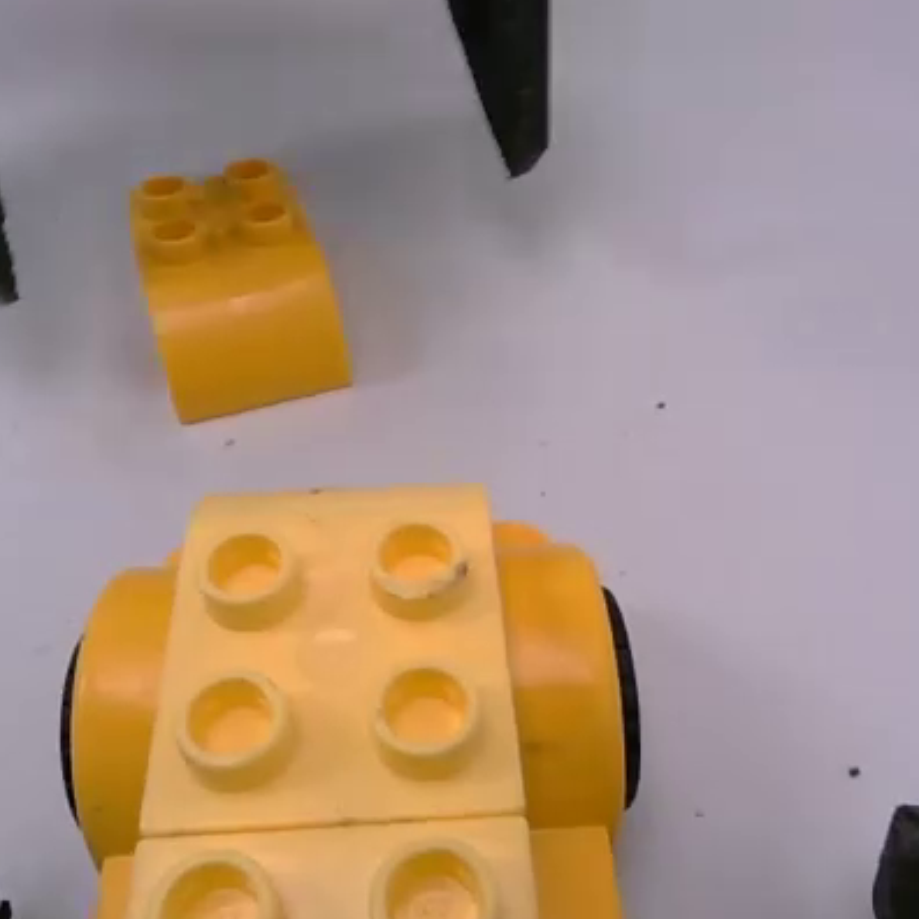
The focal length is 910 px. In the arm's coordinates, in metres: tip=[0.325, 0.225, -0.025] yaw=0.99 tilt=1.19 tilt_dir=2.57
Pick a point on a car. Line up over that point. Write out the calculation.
Car: at (333, 729)
Where the gripper would land: (436, 864)
Gap right in the image ≈ -0.009 m
Gap up in the image ≈ 0.003 m
Image right, in the arm's axes = (cos(yaw), sin(yaw)) = (cos(0.99), sin(0.99)) = (0.549, 0.836)
Image up, in the arm's axes = (-sin(yaw), cos(yaw)) = (-0.836, 0.549)
Move = gap right × image right + gap up × image up = -0.009 × (0.549, 0.836) + 0.003 × (-0.836, 0.549) = (-0.007, -0.006) m
New position = tip + move = (0.325, 0.225) + (-0.007, -0.006) = (0.318, 0.219) m
Length of the move = √((-0.007)² + (-0.006)²) = 0.009 m
Lined up before the move (within 0.02 m)? 0.009 < 0.02, so yes
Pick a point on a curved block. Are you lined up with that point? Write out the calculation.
Curved block: at (240, 312)
Where the gripper would land: (436, 864)
Gap right in the image ≈ -0.034 m
Gap up in the image ≈ 0.095 m
Image right, in the arm's axes = (cos(yaw), sin(yaw)) = (cos(0.99), sin(0.99)) = (0.549, 0.836)
Image up, in the arm's axes = (-sin(yaw), cos(yaw)) = (-0.836, 0.549)
Move = gap right × image right + gap up × image up = -0.034 × (0.549, 0.836) + 0.095 × (-0.836, 0.549) = (-0.098, 0.024) m
New position = tip + move = (0.325, 0.225) + (-0.098, 0.024) = (0.227, 0.249) m
Length of the move = √((-0.098)² + 0.024²) = 0.101 m
Lined up (within 0.02 m)? 0.101 ≥ 0.02, so no
